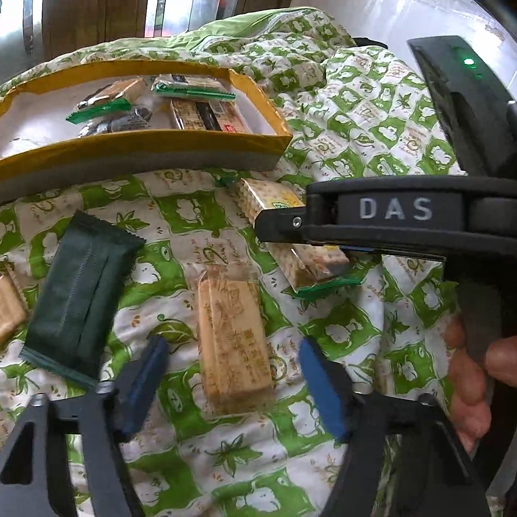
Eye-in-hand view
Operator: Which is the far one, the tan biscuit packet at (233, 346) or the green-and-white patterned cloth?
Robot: green-and-white patterned cloth
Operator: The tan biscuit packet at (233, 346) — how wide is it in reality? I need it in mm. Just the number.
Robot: 37
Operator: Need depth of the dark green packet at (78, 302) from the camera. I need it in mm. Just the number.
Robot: 109
